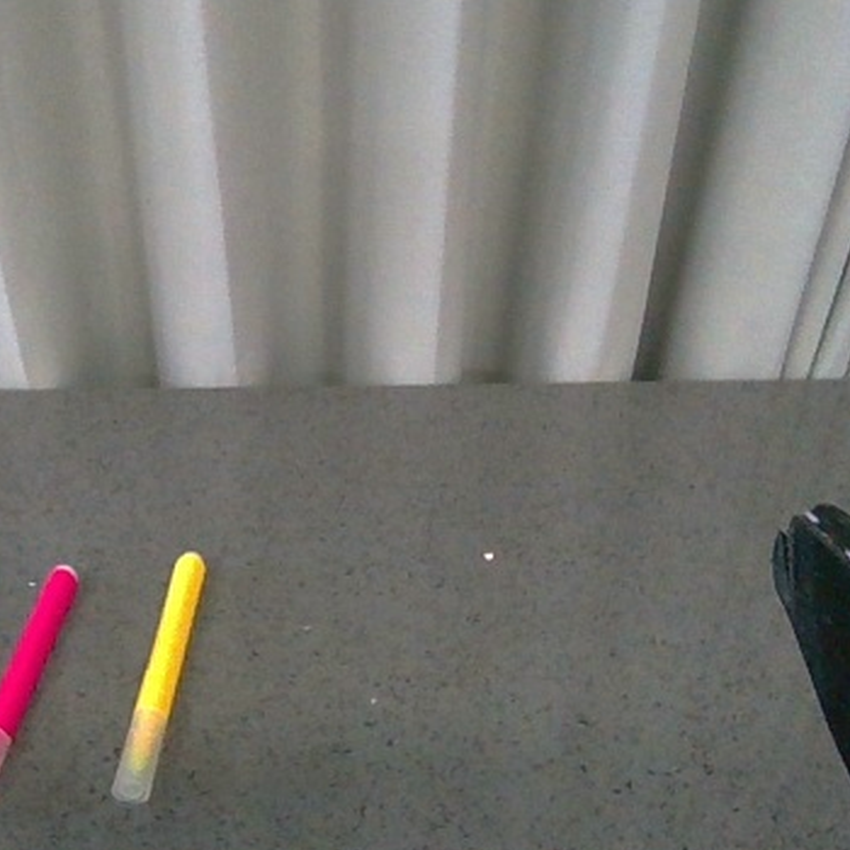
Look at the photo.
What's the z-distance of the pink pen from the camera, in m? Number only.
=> 0.408
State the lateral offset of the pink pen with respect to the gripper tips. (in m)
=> 0.131 left
